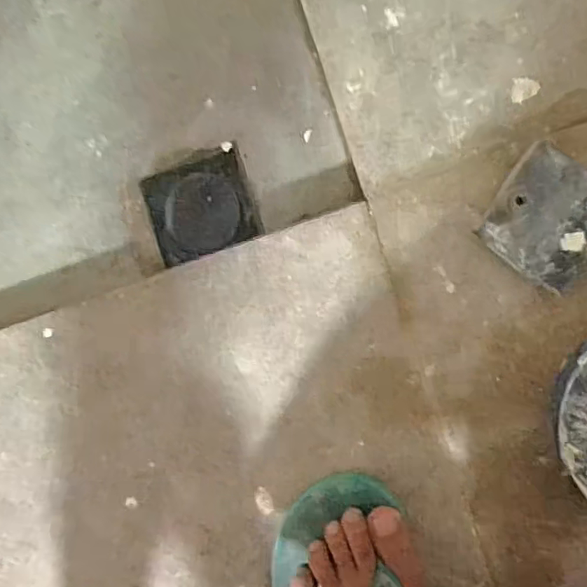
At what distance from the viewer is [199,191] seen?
0.527 m

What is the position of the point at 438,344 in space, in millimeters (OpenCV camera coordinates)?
(109, 38, 401)

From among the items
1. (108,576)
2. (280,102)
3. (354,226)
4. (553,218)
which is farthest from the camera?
(280,102)

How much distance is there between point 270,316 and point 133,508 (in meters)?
0.200

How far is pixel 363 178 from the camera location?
0.405 meters

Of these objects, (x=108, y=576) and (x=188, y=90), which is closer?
(x=108, y=576)

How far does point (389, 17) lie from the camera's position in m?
0.393

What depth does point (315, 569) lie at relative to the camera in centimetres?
40.1

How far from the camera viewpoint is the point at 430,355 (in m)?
0.403

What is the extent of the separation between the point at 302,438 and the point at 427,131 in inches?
9.91

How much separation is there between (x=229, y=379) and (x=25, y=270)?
28.5 cm

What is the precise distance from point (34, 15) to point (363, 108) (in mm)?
376

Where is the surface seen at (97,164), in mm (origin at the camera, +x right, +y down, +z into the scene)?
(-196, -129, 540)

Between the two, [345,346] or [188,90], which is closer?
[345,346]

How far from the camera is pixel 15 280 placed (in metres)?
0.575

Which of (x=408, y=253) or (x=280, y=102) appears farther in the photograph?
(x=280, y=102)

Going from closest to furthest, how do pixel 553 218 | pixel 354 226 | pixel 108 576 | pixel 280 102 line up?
pixel 553 218, pixel 354 226, pixel 108 576, pixel 280 102

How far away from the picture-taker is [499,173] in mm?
385

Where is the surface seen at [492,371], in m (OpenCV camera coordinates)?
(0.147, 0.058, 0.395)

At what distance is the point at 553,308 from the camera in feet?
1.256

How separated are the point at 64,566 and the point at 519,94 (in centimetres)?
52.7

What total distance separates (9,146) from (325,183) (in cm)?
33.3

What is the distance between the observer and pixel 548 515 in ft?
1.298
